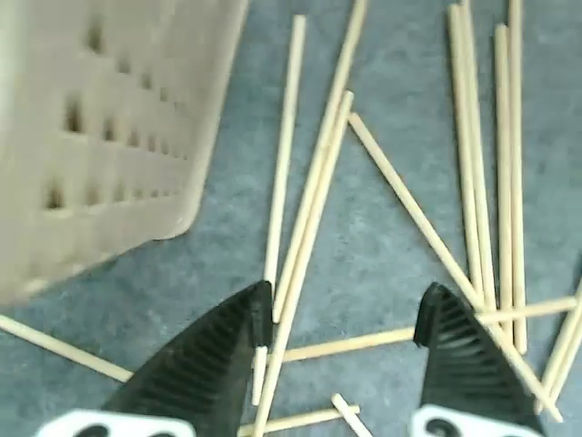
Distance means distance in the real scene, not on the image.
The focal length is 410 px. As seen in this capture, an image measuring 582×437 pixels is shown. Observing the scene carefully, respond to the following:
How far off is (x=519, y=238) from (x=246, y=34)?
171 mm

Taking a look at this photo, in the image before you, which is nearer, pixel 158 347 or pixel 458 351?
pixel 458 351

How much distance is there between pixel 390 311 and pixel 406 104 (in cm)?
10.6

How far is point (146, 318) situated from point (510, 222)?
0.629ft

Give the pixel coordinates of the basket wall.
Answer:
(109,119)

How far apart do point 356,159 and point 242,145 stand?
5.8 cm

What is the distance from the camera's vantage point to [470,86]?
0.206m

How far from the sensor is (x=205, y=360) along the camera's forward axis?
0.095 metres

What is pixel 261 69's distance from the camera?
0.664 feet

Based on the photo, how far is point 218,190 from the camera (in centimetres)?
20.6

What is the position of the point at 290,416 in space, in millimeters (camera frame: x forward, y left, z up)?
(215, 6, -103)

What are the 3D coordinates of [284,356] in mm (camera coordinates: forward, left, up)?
(210, 9, -70)

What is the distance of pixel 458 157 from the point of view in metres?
0.209

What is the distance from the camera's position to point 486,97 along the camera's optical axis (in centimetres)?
20.8

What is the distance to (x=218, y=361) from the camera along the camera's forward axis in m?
0.095

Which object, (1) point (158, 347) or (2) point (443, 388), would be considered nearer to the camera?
(2) point (443, 388)

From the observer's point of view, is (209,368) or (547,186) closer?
(209,368)

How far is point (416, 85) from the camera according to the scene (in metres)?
0.206
